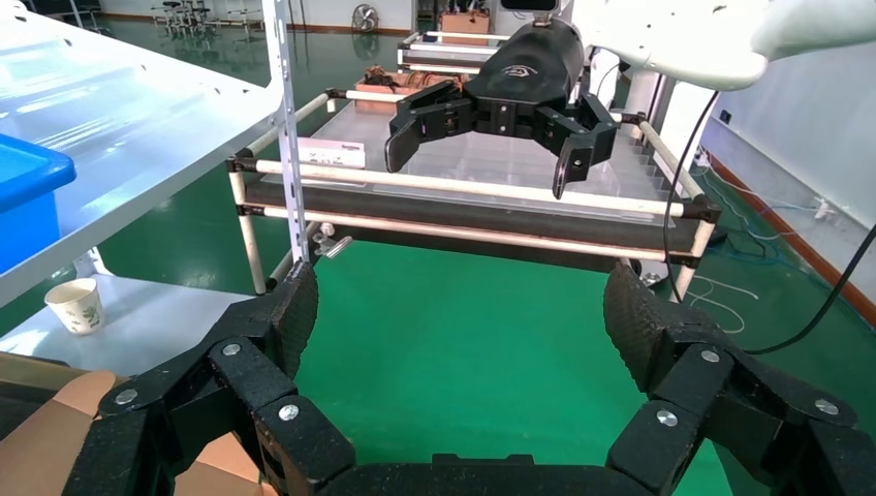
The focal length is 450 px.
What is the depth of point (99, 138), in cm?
50.5
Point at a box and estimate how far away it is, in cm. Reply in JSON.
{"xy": [37, 171], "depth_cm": 29.6}
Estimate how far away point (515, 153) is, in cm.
123.8
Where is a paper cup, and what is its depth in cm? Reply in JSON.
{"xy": [71, 299], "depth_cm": 76.0}
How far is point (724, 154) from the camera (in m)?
3.12
